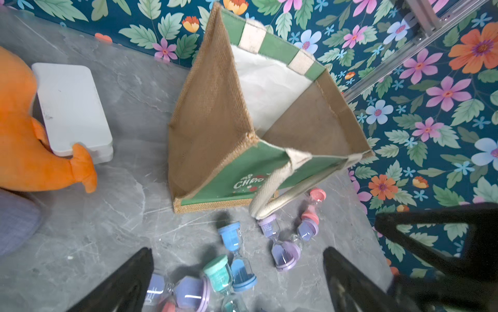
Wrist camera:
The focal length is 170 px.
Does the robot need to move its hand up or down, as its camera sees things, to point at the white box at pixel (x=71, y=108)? up
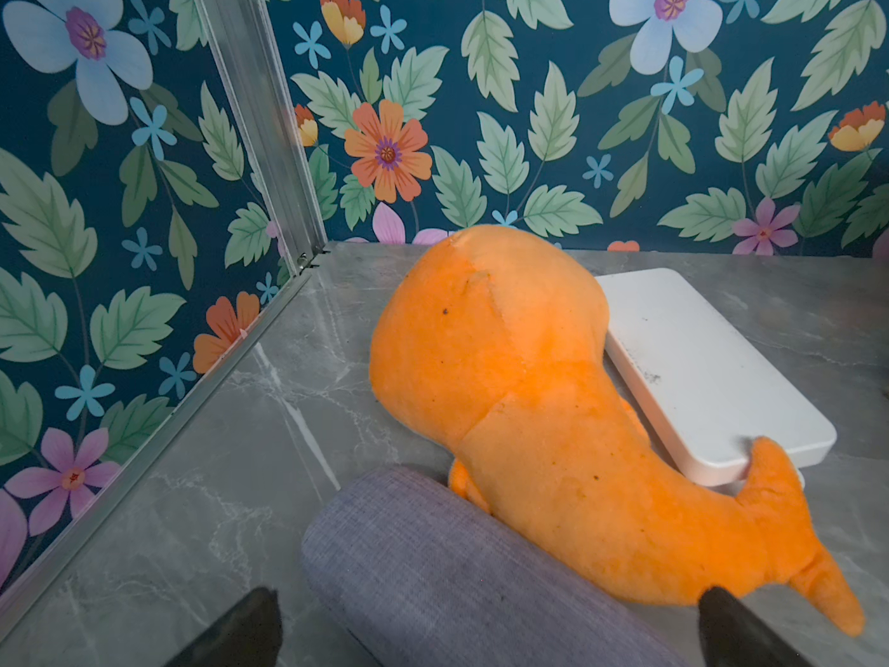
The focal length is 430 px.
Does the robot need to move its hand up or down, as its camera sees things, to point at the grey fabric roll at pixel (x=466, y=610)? down
